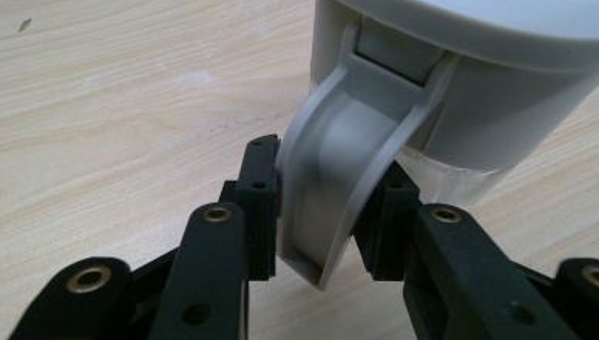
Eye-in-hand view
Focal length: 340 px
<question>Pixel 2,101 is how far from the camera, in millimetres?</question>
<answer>195 mm</answer>
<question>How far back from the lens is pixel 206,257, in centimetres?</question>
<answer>6.1 cm</answer>
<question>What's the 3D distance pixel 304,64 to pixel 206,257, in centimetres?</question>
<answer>17.2 cm</answer>
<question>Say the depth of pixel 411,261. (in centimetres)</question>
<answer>8.0 cm</answer>
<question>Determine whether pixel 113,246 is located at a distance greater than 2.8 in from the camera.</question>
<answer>yes</answer>
